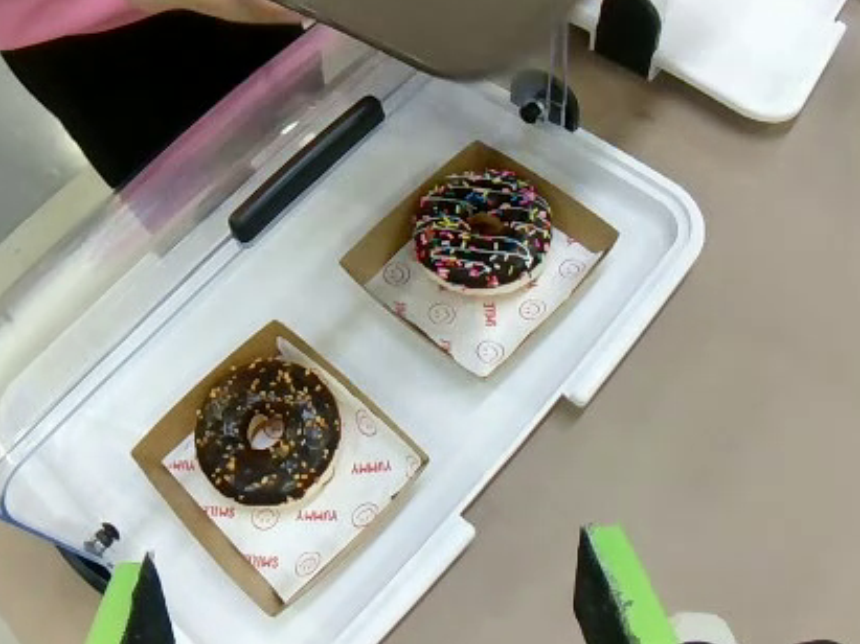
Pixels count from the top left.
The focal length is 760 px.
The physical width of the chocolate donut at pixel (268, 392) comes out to 3.6 in.
